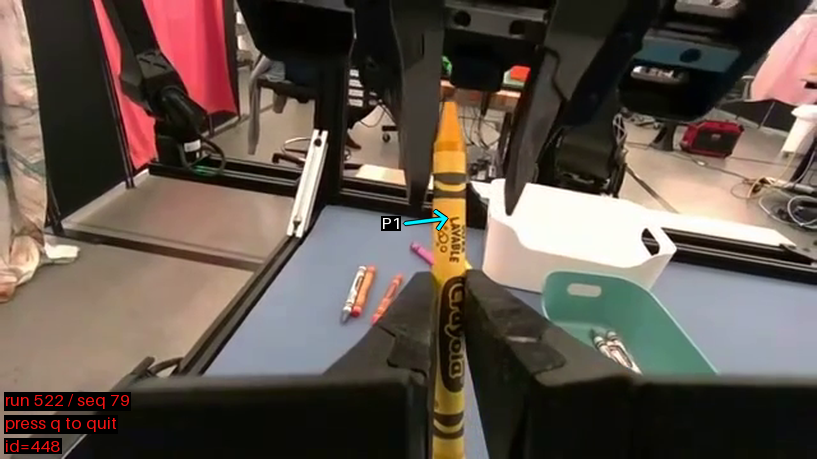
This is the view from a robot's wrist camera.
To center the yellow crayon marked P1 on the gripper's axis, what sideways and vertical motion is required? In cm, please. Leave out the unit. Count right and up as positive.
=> [-0.1, +2.3]
